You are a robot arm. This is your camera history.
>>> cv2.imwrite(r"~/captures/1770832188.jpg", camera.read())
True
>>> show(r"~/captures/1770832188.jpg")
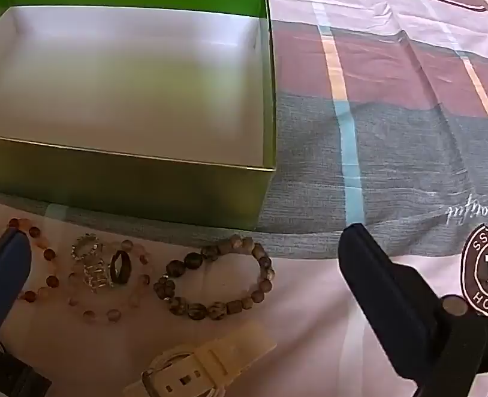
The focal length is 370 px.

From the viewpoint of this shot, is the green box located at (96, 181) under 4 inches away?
nope
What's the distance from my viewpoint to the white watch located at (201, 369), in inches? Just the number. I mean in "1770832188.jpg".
6.1
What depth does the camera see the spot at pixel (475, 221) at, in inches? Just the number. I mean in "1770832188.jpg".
11.0
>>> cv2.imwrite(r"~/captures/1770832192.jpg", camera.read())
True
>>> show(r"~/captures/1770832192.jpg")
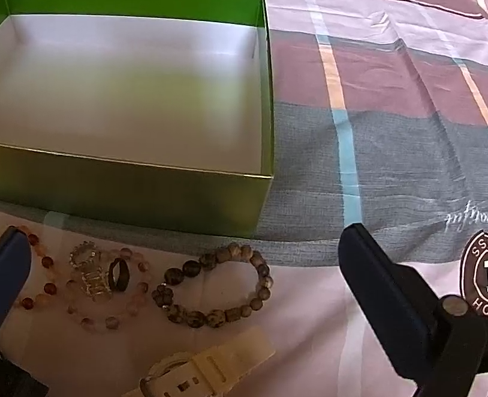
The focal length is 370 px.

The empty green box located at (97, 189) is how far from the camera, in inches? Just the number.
8.4
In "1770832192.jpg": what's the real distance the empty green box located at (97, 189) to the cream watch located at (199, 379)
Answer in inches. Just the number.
5.0
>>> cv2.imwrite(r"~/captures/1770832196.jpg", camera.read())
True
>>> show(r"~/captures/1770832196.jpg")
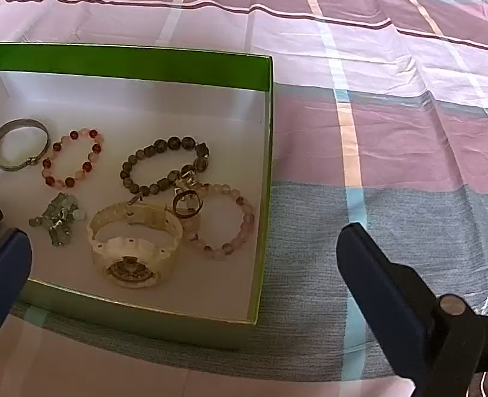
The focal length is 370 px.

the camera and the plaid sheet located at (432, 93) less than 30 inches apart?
yep
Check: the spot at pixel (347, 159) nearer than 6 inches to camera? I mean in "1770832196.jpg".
nope
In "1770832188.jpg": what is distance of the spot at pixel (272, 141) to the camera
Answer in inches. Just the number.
8.1
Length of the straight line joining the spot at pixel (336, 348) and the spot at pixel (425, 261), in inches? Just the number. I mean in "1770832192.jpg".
3.9
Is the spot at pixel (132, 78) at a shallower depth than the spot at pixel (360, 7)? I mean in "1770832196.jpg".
yep
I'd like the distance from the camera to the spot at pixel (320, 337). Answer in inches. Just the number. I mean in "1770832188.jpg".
8.8
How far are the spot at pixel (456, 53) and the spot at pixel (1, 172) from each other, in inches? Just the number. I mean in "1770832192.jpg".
21.5
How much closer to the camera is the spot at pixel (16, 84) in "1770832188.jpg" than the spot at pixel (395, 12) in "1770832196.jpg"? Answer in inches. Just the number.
7.8
